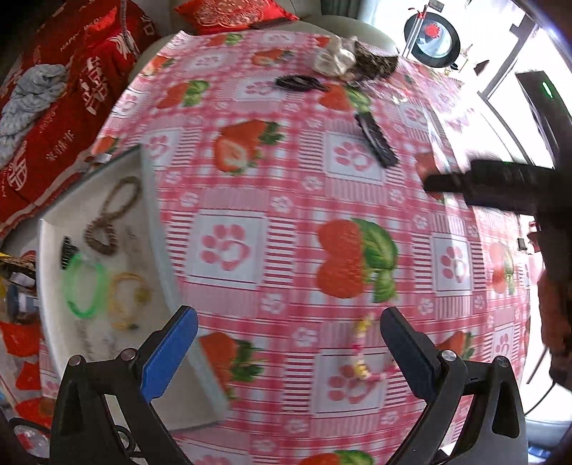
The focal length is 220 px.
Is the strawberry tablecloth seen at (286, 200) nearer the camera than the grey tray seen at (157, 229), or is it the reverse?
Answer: grey tray
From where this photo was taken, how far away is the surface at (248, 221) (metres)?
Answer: 0.207
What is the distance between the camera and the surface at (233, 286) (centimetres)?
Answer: 19.0
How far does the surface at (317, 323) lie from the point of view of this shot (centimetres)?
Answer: 18.5
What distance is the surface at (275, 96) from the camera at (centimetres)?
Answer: 26.2
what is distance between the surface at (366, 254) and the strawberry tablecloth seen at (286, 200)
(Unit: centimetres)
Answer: 9.5
